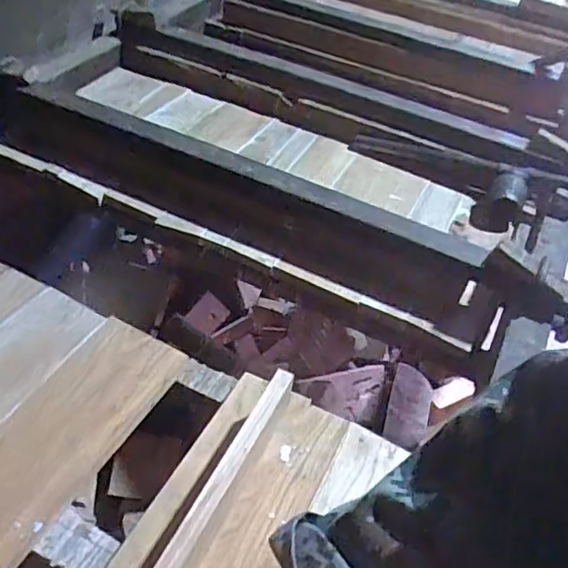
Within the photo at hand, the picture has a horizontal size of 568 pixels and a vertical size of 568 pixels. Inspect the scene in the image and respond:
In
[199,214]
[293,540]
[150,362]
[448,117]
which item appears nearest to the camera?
[293,540]

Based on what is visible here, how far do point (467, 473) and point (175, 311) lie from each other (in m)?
1.29

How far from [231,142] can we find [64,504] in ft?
2.66

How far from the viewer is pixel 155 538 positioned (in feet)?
2.09

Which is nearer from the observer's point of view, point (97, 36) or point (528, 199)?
point (528, 199)

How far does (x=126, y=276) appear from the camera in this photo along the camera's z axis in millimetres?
1578

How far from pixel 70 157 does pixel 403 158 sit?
655mm

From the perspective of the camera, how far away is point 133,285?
5.195 ft

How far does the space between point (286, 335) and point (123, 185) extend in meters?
0.60

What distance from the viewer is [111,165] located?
114.1 cm

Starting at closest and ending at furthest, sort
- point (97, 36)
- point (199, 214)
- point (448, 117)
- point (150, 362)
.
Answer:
point (150, 362), point (199, 214), point (448, 117), point (97, 36)

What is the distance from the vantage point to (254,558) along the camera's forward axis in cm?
64.3

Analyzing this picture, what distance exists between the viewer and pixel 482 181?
1.13m

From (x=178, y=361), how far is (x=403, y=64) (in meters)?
0.96

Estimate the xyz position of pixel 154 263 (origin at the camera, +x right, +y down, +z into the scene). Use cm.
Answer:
(-32.9, -5.3, 154.0)

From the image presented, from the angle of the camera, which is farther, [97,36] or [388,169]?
[97,36]

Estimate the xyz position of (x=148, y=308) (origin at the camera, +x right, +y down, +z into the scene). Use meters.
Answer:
(-0.358, 0.065, 1.608)

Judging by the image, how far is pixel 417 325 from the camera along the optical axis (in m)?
0.91

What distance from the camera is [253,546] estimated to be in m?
0.65

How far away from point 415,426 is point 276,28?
1.07 metres

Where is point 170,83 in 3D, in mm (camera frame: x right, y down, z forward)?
(-253, -447, 1353)

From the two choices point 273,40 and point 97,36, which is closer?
point 97,36

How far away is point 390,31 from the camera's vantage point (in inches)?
55.24
